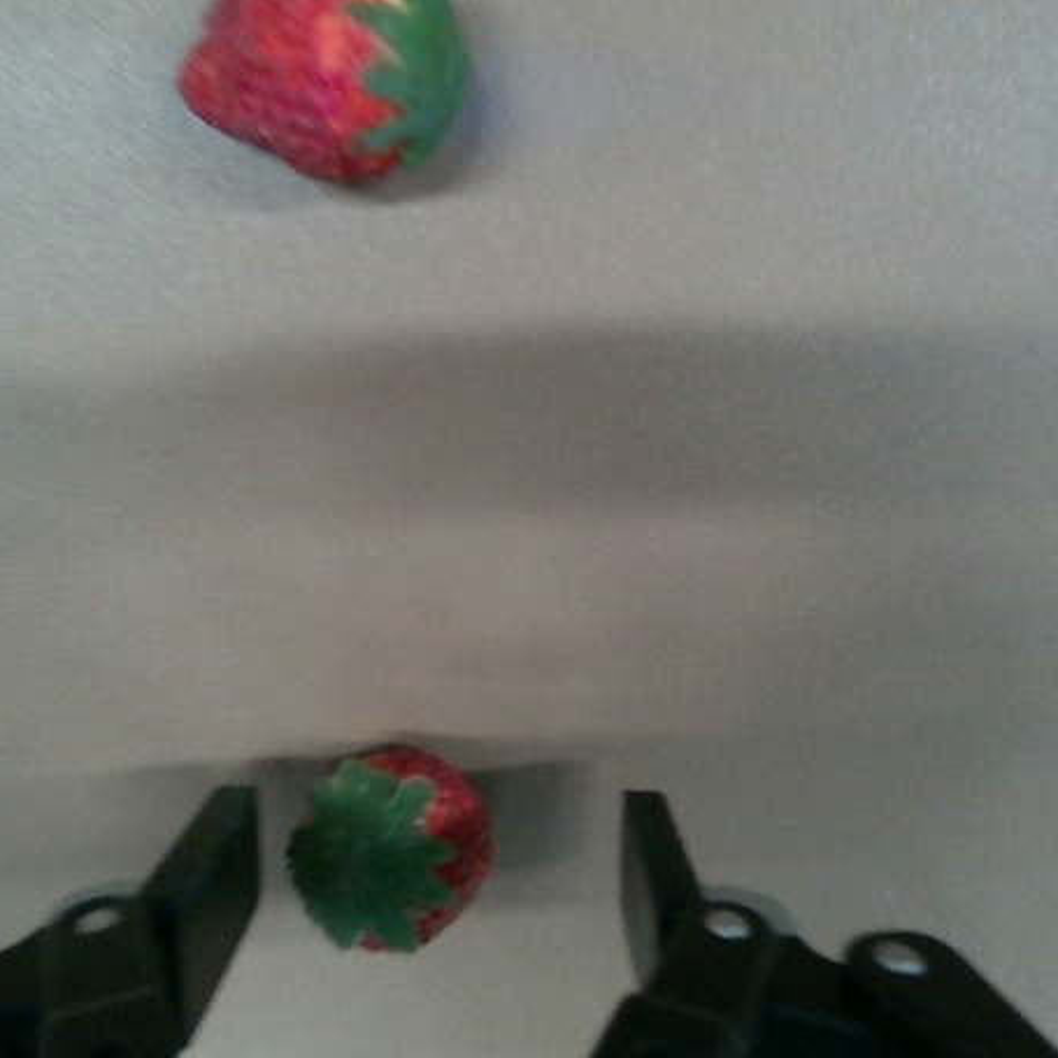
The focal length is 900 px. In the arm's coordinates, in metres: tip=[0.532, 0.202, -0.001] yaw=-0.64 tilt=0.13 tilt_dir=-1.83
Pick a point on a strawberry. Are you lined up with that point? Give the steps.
Strawberry: pixel (326, 59)
Spot straight below the gripper: (446, 831)
Offset right in the image ≈ -0.012 m
Offset up in the image ≈ 0.123 m
Image right, in the arm's axes = (cos(yaw), sin(yaw)) = (cos(-0.64), sin(-0.64)) = (0.802, -0.597)
Image up, in the arm's axes = (-sin(yaw), cos(yaw)) = (0.597, 0.802)
Move = offset right × image right + offset up × image up = -0.012 × (0.802, -0.597) + 0.123 × (0.597, 0.802) = (0.064, 0.106) m
Target = tip + move = (0.532, 0.202) + (0.064, 0.106) = (0.596, 0.308) m
Length of the move = √(0.064² + 0.106²) = 0.124 m
Lined up (within 0.02 m)? 0.124 ≥ 0.02, so no
